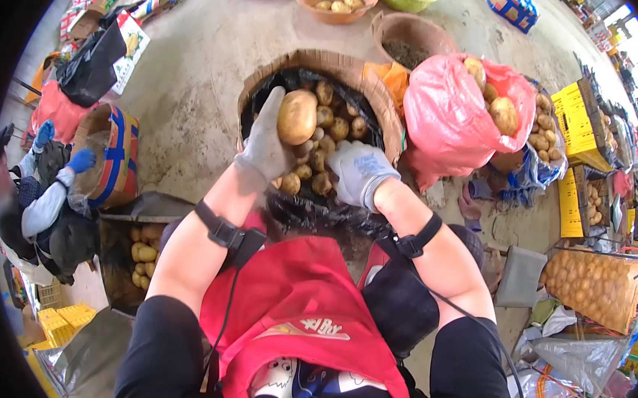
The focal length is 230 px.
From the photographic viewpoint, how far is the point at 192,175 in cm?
82.1

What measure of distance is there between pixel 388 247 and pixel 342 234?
435 millimetres

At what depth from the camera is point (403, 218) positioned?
306mm

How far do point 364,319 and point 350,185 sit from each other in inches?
10.67

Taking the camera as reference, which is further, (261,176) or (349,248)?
(349,248)

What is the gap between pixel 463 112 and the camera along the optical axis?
1.186 ft

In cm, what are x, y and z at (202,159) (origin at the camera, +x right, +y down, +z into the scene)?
(-47.2, -15.8, 83.2)

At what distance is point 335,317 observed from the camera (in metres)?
0.390

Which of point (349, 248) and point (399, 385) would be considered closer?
point (399, 385)

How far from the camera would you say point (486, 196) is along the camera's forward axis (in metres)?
0.763

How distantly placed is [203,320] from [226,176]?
0.952 ft

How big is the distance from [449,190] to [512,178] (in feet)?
0.982

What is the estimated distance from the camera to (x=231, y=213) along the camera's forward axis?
0.309 meters

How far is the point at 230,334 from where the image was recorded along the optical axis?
14.44 inches

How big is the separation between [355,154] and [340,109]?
51.1 cm

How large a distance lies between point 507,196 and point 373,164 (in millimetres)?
930

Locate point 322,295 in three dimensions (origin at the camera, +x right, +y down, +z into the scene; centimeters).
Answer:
(0.4, 20.0, 44.6)

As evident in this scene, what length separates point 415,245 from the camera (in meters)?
0.304

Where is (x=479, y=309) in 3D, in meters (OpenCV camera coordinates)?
(0.220, 0.155, 0.231)

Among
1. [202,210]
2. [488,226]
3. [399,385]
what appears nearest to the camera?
[399,385]

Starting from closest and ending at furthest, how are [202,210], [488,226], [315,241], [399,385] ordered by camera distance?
[399,385], [202,210], [315,241], [488,226]

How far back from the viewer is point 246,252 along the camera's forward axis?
33.1 centimetres
